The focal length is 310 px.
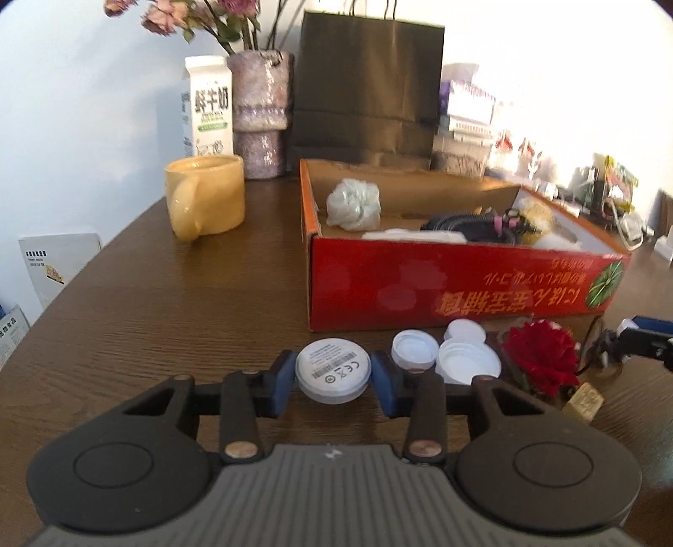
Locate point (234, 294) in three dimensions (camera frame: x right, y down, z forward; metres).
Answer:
(-0.080, 0.010, 0.243)

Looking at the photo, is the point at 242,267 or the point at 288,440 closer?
the point at 288,440

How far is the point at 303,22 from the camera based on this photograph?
404 mm

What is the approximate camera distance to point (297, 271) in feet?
0.917

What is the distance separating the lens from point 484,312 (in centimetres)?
21.8

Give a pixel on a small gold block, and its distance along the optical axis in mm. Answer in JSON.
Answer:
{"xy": [584, 401], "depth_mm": 143}

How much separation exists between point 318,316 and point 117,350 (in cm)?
14.4

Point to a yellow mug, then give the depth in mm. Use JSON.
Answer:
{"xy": [206, 195], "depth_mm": 303}

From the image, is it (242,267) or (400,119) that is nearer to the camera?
(242,267)

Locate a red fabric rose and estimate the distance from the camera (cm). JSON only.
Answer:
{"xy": [540, 356], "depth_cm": 15.9}

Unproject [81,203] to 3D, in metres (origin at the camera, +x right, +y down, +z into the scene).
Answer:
(-0.689, -0.212, 0.631)

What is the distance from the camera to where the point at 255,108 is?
46.3 centimetres

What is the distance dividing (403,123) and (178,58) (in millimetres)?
497

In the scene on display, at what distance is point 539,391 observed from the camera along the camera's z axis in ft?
0.515

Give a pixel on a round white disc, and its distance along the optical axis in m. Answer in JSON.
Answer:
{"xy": [332, 375], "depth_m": 0.137}

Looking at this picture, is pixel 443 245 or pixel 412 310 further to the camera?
pixel 412 310

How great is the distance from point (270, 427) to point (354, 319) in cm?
9.0

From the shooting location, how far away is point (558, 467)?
0.043 meters

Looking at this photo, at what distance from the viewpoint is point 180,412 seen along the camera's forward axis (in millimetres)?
71

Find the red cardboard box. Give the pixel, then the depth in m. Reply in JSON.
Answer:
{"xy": [442, 286], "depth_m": 0.197}

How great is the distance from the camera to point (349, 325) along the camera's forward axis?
209mm

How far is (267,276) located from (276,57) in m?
0.403
